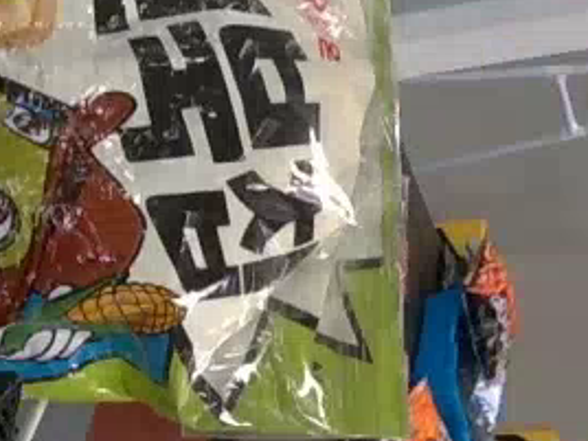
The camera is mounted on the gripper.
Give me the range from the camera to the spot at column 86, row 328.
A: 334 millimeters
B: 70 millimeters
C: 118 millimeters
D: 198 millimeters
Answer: D: 198 millimeters
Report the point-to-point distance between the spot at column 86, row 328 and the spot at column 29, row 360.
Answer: 15 millimeters
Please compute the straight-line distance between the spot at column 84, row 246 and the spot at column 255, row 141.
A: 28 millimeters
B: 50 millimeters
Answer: B: 50 millimeters
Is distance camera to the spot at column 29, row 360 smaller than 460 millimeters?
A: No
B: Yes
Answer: B: Yes
